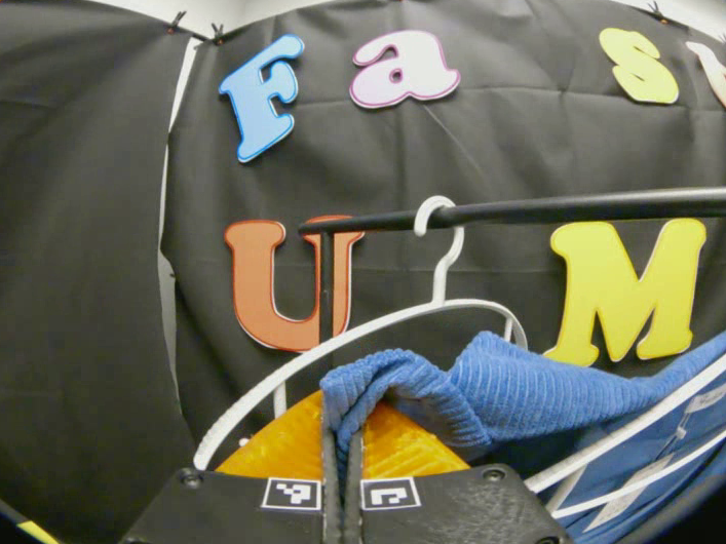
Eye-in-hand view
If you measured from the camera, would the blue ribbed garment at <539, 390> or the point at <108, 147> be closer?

The blue ribbed garment at <539, 390>

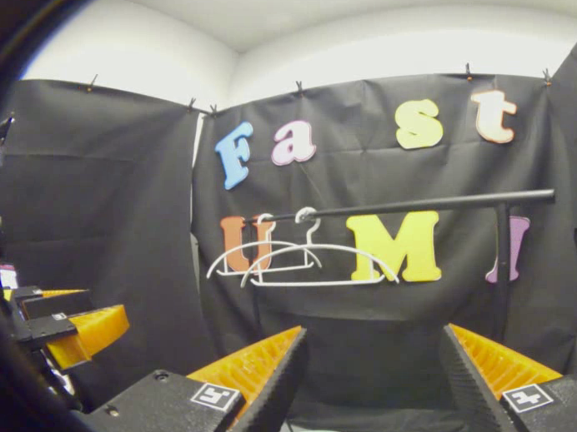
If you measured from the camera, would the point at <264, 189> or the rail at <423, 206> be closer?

The rail at <423, 206>

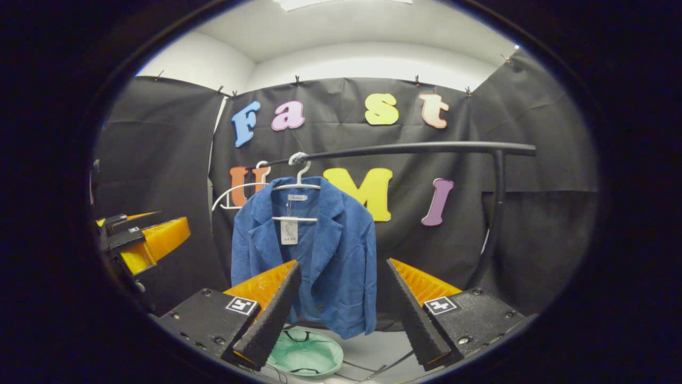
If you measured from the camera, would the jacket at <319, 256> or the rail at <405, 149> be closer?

The rail

